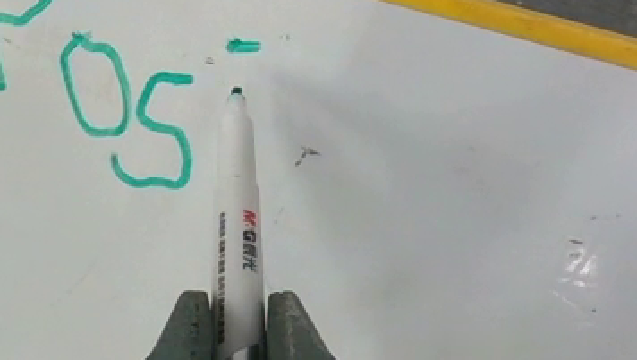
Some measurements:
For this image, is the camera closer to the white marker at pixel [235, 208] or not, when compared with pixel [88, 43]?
yep
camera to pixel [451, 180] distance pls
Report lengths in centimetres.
around 19.8 centimetres
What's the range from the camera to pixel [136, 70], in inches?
around 8.3 inches
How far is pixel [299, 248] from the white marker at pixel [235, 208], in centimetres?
around 6.6 centimetres
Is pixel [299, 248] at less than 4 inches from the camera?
nope
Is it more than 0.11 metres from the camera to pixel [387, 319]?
yep
